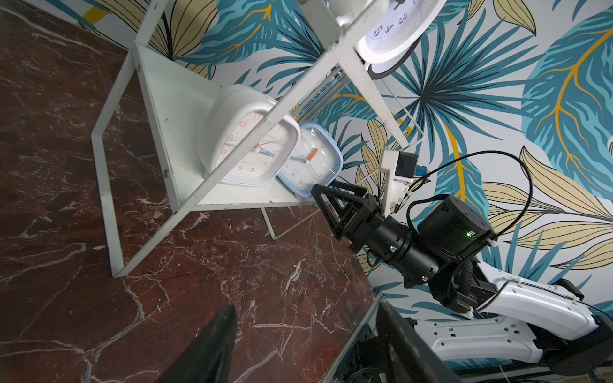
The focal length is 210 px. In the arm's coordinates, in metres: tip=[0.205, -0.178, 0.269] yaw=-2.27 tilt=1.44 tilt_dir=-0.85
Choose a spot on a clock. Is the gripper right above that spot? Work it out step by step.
Clock: at (314, 164)
Where the gripper would land: below the picture
Offset right in the picture ≈ 0.067 m
Offset up in the picture ≈ 0.239 m
Picture right, in the arm's axes = (cos(yaw), sin(yaw)) = (cos(-2.27), sin(-2.27)) = (-0.644, -0.765)
Picture up, in the arm's axes = (-sin(yaw), cos(yaw)) = (0.765, -0.644)
Move = offset right * picture right + offset up * picture up = 0.067 * (-0.644, -0.765) + 0.239 * (0.765, -0.644) = (0.140, -0.205) m
Target = tip + move = (0.205, -0.178) + (0.140, -0.205) = (0.345, -0.383) m
Distance to move = sqrt(0.140^2 + (-0.205)^2) = 0.248 m
Lined up (within 0.02 m)? 0.248 >= 0.02, so no
